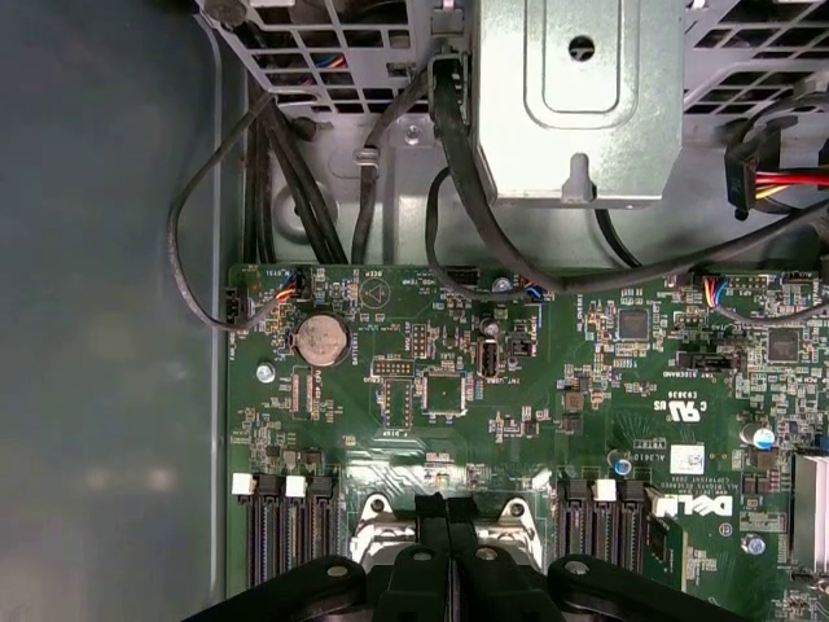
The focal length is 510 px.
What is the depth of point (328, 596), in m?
0.097
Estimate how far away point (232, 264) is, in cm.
21.2
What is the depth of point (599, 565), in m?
0.106
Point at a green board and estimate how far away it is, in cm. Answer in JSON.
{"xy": [591, 381], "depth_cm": 20.2}
